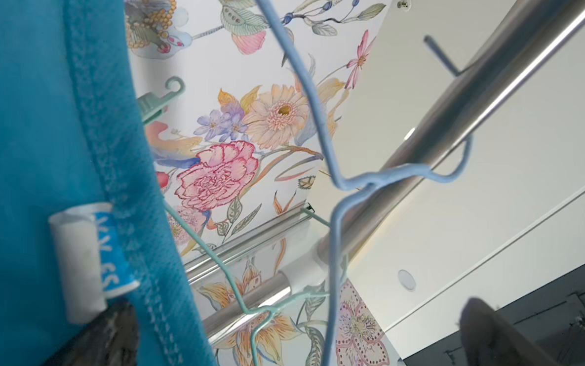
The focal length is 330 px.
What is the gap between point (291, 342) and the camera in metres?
0.718

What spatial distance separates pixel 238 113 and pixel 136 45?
18.0cm

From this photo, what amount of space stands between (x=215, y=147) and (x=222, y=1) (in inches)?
8.65

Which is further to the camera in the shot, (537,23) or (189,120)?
(189,120)

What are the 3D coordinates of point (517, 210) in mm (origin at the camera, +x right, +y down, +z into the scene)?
(1030, 109, 1532)

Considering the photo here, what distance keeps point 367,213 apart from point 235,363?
55.2 cm

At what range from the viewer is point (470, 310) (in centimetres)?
9.6

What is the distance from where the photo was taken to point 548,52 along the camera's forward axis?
11.5 centimetres

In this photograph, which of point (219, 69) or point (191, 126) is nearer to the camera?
point (219, 69)

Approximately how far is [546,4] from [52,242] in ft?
0.574

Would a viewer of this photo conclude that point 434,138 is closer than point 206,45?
Yes

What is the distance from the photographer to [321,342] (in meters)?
0.733

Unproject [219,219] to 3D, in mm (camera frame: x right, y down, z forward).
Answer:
(-141, 61, 663)

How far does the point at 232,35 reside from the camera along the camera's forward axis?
34.8 cm

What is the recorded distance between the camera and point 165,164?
0.455 metres

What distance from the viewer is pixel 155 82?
340 mm

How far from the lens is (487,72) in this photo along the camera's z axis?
0.424 feet
